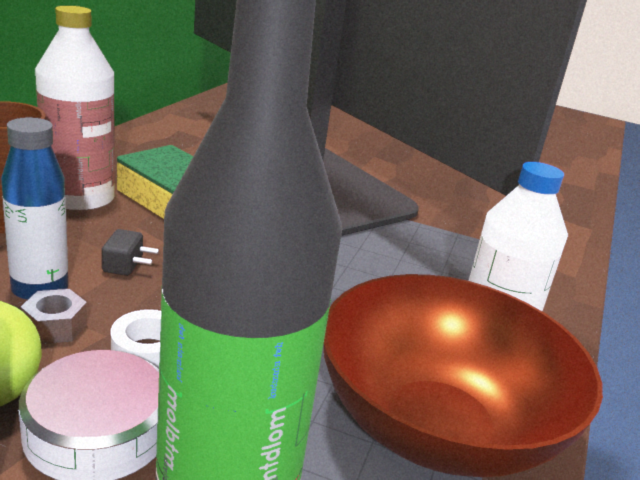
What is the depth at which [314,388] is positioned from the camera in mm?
331

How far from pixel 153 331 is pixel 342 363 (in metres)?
0.144

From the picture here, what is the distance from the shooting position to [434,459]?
1.276 feet

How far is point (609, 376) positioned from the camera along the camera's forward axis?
203.4 centimetres

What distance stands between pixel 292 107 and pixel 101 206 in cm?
47.5

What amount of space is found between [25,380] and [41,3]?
707 millimetres

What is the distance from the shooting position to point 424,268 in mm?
668

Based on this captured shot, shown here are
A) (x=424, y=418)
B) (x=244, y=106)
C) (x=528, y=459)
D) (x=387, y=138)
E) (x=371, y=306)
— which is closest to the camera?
(x=244, y=106)

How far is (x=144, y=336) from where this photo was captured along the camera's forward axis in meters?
0.515

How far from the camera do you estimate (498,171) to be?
1.879ft

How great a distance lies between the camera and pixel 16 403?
17.42 inches

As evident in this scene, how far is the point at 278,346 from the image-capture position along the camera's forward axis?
0.952ft

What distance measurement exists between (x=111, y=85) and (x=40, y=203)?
0.189 metres

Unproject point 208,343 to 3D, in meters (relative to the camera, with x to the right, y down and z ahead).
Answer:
(-0.046, 0.043, 0.288)

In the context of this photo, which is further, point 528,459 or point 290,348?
point 528,459

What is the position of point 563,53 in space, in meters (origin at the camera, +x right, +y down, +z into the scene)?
(0.176, -0.135, 0.506)

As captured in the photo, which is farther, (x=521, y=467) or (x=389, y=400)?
(x=389, y=400)
